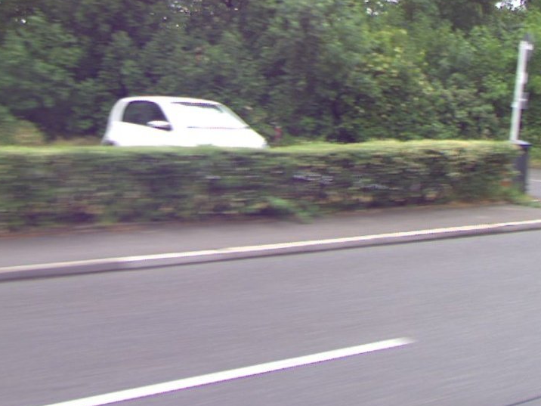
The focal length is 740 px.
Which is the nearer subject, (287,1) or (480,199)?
(480,199)

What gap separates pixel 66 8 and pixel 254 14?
266 inches

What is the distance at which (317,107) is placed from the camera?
2419 cm

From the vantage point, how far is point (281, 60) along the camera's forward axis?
909 inches

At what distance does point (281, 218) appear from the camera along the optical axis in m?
10.1

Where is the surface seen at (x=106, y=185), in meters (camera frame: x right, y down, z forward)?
(-1.99, -0.20, 8.91)

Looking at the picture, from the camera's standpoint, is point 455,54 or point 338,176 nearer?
point 338,176

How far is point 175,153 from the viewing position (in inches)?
367

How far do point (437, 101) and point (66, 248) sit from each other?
1931 centimetres

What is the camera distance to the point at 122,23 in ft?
75.3

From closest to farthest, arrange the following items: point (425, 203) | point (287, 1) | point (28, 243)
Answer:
point (28, 243) → point (425, 203) → point (287, 1)

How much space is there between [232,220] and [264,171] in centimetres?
87

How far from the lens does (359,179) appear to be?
11182 mm

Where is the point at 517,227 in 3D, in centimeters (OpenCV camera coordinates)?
(358, 31, 1153)

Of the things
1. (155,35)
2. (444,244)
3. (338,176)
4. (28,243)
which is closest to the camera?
(28,243)

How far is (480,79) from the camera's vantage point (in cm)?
2598

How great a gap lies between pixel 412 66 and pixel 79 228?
59.0 ft

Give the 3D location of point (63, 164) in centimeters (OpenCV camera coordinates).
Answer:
(-247, -43, 866)

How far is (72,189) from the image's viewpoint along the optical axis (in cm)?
891

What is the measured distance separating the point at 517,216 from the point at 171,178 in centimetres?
553

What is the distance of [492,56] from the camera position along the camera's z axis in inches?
1007

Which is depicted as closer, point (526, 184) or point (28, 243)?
point (28, 243)

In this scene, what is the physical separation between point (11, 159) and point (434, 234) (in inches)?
222
